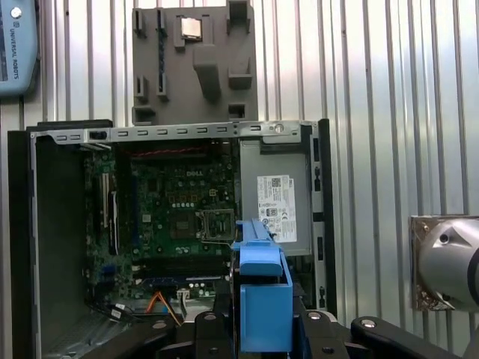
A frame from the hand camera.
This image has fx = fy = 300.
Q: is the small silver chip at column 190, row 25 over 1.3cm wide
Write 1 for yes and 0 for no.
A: 1
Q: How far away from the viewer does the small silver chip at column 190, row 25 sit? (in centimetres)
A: 49.2cm
